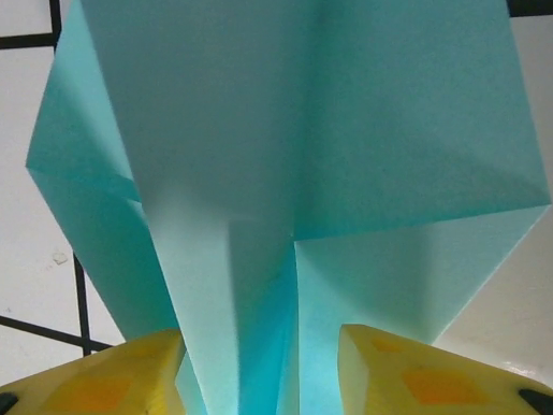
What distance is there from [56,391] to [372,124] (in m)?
0.073

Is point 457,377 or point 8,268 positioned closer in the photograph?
point 457,377

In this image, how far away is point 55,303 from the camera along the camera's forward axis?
0.476 ft

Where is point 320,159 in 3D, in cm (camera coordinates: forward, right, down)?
(8.7, 0.9, -1.0)

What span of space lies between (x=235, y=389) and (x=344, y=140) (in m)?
0.057

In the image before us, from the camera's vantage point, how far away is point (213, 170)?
67mm

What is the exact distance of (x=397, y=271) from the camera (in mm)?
88

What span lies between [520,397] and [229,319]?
0.048 metres

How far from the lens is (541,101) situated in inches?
3.38

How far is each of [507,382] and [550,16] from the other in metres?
0.067

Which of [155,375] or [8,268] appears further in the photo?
[8,268]

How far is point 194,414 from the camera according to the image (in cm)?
10.1

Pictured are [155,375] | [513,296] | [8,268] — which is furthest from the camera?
[8,268]

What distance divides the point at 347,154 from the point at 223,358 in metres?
0.048

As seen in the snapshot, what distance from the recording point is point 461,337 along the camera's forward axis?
0.334ft

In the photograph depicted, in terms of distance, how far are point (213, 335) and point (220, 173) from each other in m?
0.034

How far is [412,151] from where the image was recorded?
83mm

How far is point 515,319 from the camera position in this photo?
3.82 inches

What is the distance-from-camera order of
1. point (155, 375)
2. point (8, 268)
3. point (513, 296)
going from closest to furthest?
point (155, 375) → point (513, 296) → point (8, 268)

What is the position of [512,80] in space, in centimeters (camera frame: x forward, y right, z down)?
(8.3, 4.6, -2.5)

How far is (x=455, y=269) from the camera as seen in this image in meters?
0.088

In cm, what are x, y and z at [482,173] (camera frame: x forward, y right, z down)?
(8.1, 3.8, -0.6)
